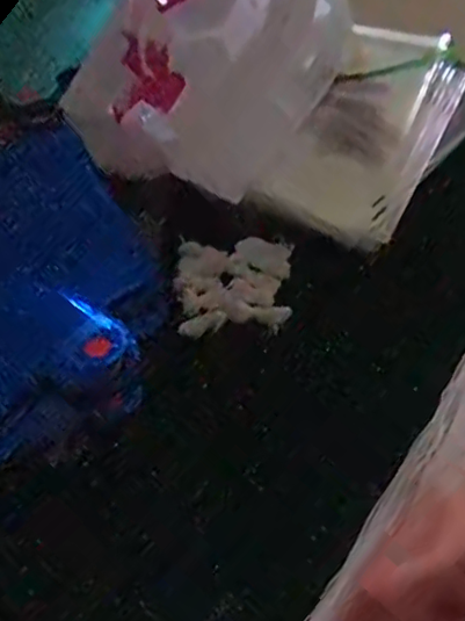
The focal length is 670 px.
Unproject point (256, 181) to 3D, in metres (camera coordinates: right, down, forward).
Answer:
(0.017, -0.087, 0.467)

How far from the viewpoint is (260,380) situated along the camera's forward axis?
44.3 centimetres

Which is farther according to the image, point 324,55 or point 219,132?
point 324,55

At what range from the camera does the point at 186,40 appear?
484 millimetres

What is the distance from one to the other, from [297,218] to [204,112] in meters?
0.095

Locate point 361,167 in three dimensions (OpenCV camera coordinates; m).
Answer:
(0.091, -0.100, 0.479)

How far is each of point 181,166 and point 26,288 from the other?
13.0cm

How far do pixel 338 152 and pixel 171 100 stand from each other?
0.122m

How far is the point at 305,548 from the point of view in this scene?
1.380ft

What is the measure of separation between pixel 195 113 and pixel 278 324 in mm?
154

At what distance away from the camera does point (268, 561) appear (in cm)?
41.5

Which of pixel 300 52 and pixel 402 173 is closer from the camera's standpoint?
pixel 402 173

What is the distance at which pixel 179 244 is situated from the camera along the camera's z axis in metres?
0.482

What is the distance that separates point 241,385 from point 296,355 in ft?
0.136

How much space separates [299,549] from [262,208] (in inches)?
9.03

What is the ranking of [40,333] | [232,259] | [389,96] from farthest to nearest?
[389,96] → [232,259] → [40,333]

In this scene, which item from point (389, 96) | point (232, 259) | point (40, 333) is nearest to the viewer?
point (40, 333)

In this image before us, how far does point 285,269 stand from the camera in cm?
46.3

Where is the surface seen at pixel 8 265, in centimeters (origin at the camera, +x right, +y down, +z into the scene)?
(-14.4, -2.9, 44.8)

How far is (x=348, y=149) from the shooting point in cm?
49.0

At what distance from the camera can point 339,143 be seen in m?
0.494

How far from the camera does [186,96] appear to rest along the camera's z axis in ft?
1.533

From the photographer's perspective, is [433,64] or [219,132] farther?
[433,64]
